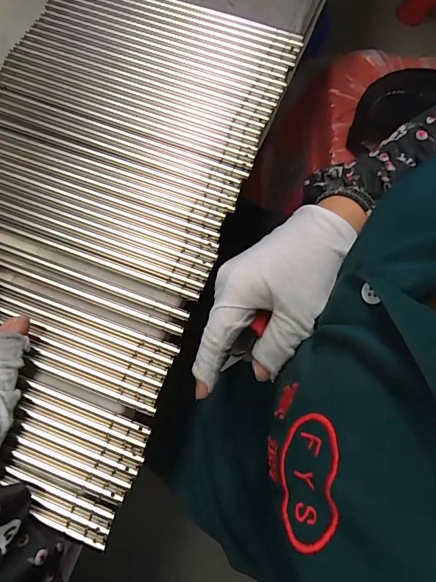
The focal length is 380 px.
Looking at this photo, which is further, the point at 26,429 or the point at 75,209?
the point at 75,209

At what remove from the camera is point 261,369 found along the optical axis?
0.804 feet

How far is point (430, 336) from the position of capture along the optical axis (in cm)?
14.9

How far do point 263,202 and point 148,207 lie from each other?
0.479 meters

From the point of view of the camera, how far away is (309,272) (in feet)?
0.775

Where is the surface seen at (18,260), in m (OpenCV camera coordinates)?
(-0.145, -0.022, 0.260)

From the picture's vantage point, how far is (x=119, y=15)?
0.323 meters

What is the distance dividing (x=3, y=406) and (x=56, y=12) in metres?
0.339

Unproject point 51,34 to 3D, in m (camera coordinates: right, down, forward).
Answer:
(-0.149, -0.230, 0.310)

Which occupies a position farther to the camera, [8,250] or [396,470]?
[8,250]

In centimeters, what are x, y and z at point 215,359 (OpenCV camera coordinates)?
(-0.3, 4.2, 24.4)

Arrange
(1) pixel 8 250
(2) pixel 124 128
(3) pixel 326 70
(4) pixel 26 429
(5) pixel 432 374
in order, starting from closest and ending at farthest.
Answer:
(5) pixel 432 374 → (4) pixel 26 429 → (1) pixel 8 250 → (2) pixel 124 128 → (3) pixel 326 70

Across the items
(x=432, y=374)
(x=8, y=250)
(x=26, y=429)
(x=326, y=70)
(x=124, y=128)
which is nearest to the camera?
(x=432, y=374)

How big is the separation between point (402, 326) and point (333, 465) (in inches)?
2.27

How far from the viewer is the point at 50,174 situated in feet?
0.910

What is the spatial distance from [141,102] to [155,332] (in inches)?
7.59

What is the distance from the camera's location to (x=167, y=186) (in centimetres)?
28.8

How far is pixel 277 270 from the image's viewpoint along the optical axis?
23.5cm

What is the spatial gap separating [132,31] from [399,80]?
50.0cm

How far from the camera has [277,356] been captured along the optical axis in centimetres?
24.2

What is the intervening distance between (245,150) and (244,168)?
0.62 inches

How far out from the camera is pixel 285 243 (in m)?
0.244

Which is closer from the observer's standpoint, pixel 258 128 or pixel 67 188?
pixel 67 188
